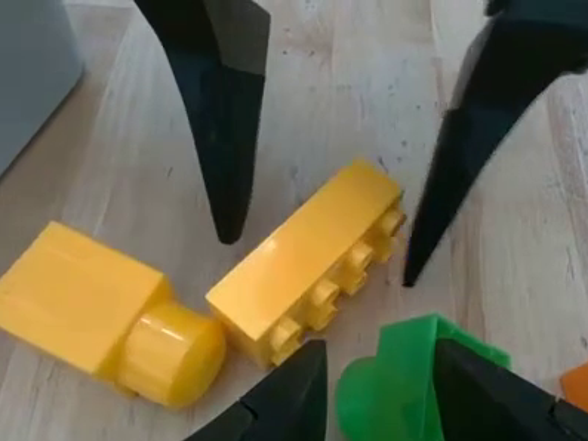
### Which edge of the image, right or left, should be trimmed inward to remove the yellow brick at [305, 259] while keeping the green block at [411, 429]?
left

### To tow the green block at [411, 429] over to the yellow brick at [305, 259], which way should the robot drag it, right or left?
left

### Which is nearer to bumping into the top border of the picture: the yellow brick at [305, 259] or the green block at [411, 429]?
the yellow brick

